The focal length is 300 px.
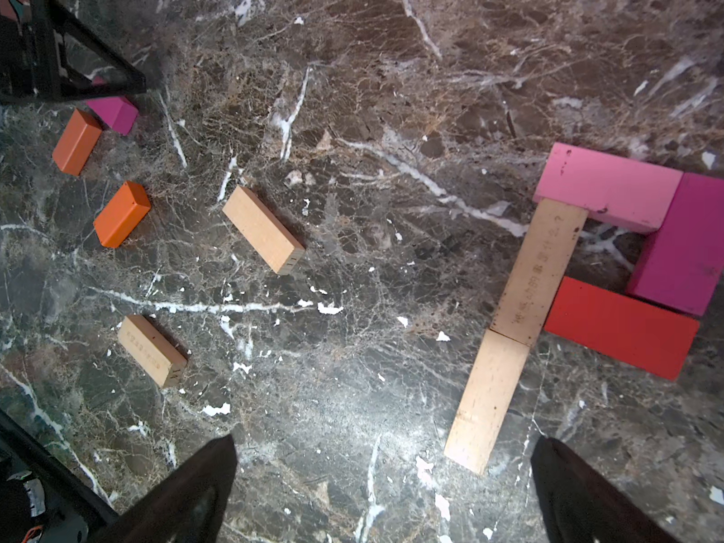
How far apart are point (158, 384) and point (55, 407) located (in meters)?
0.191

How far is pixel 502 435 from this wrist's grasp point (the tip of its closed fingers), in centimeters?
12.1

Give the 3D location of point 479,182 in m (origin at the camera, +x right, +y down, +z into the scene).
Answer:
(0.076, -0.053, 0.193)

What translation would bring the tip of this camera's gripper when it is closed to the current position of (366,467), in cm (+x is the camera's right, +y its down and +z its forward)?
(-0.3, 7.4, 11.6)

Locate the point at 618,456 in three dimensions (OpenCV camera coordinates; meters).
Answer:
(0.139, 0.093, 0.153)

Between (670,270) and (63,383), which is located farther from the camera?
(63,383)

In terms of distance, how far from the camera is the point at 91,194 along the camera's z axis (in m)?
0.359

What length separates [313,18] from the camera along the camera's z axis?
25.3cm

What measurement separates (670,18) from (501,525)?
0.284 metres

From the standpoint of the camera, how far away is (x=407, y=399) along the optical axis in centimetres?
20.2

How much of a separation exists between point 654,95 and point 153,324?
41.2 centimetres

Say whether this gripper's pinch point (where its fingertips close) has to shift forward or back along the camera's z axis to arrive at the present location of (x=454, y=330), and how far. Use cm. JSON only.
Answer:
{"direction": "forward", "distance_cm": 9.9}

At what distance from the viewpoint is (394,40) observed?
0.223m

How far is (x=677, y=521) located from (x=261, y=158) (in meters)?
0.343

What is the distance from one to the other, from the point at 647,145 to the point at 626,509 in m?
0.179

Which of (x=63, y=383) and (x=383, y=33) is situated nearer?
(x=383, y=33)

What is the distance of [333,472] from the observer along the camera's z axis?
0.219m

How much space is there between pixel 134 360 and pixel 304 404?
0.646ft

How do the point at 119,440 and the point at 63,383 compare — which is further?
the point at 63,383

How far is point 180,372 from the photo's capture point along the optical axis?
0.923 ft

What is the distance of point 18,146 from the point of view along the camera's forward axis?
42.7 centimetres

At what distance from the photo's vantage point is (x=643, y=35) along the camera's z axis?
0.163m

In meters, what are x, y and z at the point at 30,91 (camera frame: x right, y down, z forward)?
(-0.245, -0.125, 0.246)

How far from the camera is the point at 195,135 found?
0.298m

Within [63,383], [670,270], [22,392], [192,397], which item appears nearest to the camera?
[670,270]

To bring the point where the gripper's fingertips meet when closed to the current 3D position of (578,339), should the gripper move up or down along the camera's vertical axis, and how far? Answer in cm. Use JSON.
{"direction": "up", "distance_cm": 2.0}

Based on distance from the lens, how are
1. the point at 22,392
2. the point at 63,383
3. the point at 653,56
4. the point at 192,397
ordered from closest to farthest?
1. the point at 653,56
2. the point at 192,397
3. the point at 63,383
4. the point at 22,392
